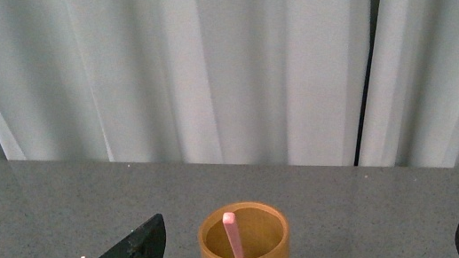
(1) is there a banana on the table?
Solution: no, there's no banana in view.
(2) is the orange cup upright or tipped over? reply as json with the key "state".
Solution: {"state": "upright"}
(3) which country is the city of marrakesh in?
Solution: morocco
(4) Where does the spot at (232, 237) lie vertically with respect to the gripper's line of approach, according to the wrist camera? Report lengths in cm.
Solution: down: 10.4
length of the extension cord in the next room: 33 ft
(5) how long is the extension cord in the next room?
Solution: 33 ft
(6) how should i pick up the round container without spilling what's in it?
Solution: grip it by the sides, keep it level
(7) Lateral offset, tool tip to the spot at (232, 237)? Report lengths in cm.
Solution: left: 3.7
